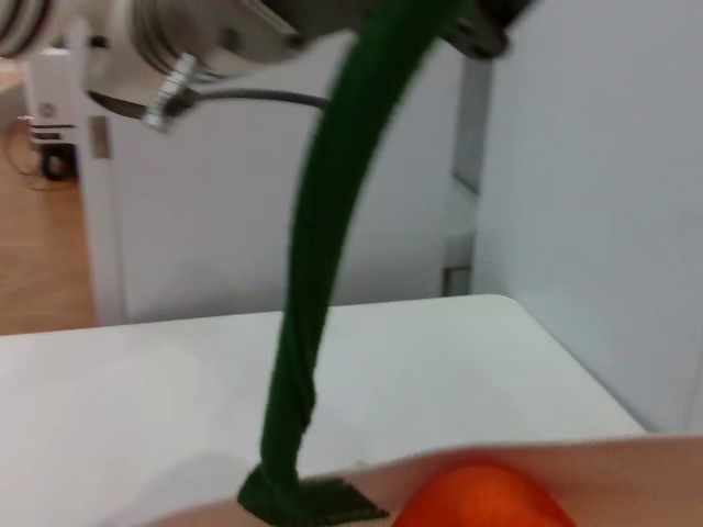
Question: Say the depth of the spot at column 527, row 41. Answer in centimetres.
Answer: 70.8 cm

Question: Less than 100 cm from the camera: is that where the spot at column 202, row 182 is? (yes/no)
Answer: yes

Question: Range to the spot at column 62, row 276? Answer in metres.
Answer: 2.114 m

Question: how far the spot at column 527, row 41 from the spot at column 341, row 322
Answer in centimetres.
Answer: 35.7 cm

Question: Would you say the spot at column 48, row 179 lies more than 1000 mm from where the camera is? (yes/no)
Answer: yes

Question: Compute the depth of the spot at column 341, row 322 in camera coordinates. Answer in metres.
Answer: 0.703 m

